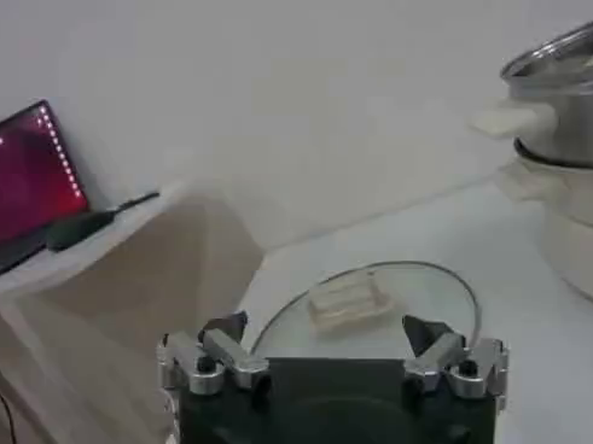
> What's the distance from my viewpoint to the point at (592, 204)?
About 0.293 m
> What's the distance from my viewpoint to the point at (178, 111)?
About 0.797 m
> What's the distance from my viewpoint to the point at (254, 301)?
About 0.660 m
